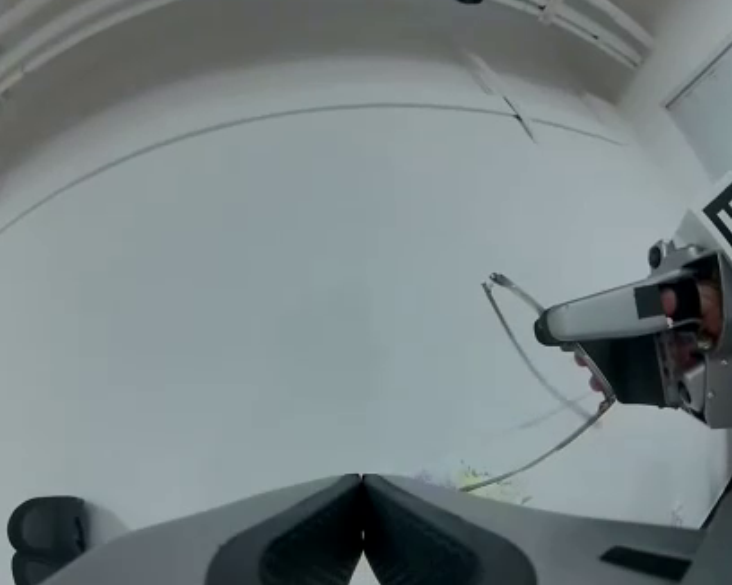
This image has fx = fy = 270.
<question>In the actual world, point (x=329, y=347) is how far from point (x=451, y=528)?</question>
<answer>Looks like 521 millimeters.</answer>
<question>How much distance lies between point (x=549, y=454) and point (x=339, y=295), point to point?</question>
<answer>It's about 659 millimeters.</answer>
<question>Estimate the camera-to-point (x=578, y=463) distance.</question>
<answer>The camera is 518 millimeters from point (x=578, y=463).</answer>
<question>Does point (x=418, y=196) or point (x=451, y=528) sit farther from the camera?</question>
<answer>Point (x=418, y=196), by depth.</answer>
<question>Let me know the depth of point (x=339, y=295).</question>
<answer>It's 606 millimeters away.</answer>
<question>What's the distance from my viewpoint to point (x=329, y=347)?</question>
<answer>Depth: 563 millimeters.</answer>
